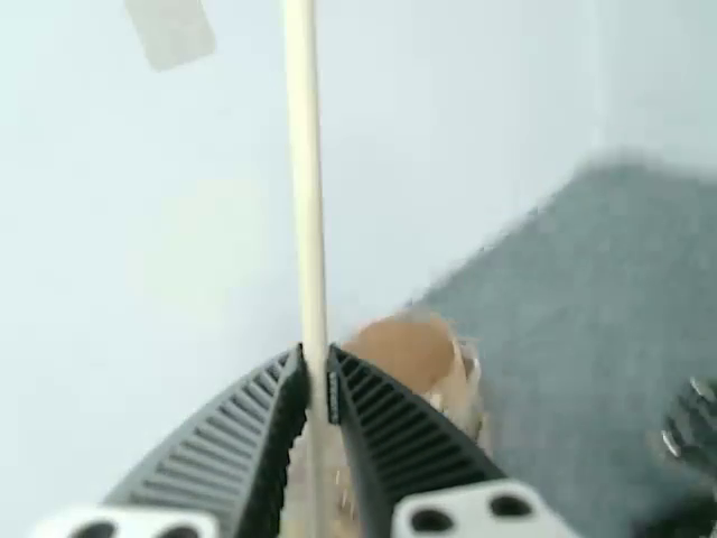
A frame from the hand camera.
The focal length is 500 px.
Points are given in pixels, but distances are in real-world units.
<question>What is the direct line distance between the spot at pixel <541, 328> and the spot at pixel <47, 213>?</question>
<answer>It comes to 0.470 metres.</answer>
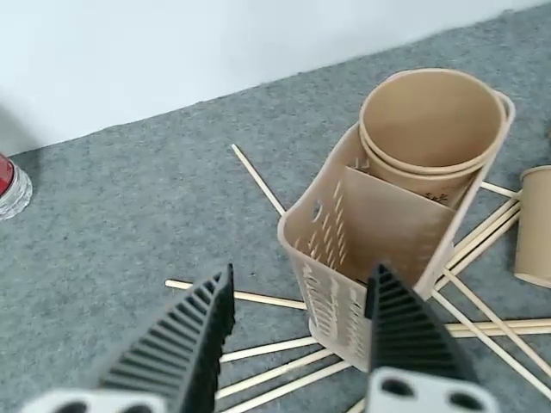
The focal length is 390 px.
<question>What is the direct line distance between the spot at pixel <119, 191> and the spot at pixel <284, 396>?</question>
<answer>It comes to 0.297 metres.</answer>
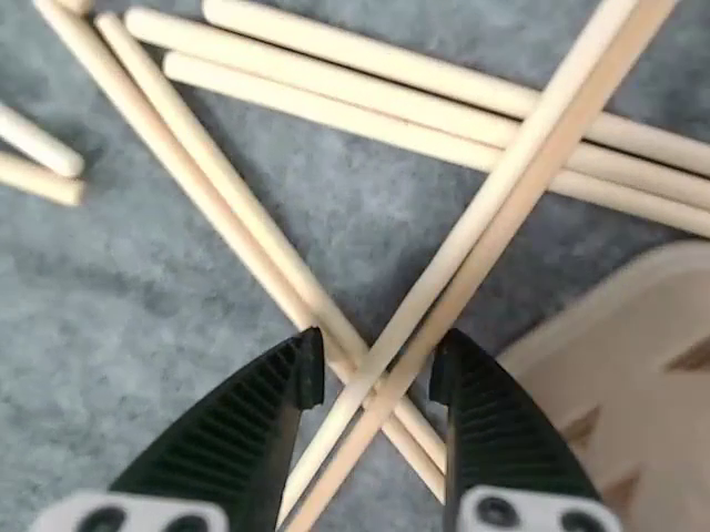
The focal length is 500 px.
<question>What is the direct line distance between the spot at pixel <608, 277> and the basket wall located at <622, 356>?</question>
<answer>It comes to 0.022 metres.</answer>
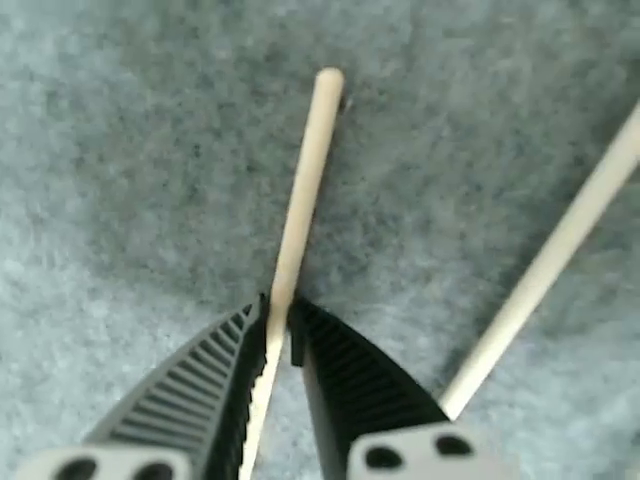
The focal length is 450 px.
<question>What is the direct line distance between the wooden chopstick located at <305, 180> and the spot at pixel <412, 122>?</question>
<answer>It comes to 0.032 metres.</answer>
